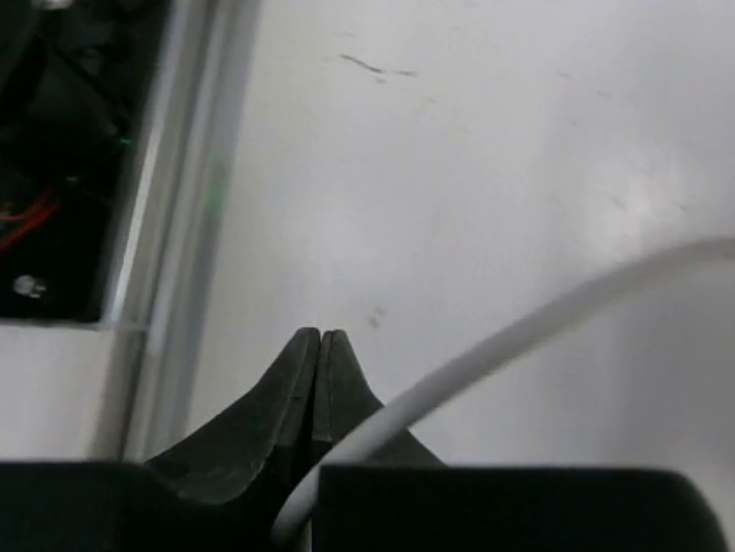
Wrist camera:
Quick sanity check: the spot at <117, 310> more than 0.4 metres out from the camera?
no
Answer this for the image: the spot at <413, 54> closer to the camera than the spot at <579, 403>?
no
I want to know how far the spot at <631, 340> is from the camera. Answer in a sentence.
The spot at <631, 340> is at a depth of 0.252 metres.
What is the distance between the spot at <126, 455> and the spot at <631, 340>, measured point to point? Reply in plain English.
Straight-line distance, the spot at <126, 455> to the spot at <631, 340>: 0.219 metres.
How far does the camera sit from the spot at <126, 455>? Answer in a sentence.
From where the picture was taken, the spot at <126, 455> is about 0.306 metres away.
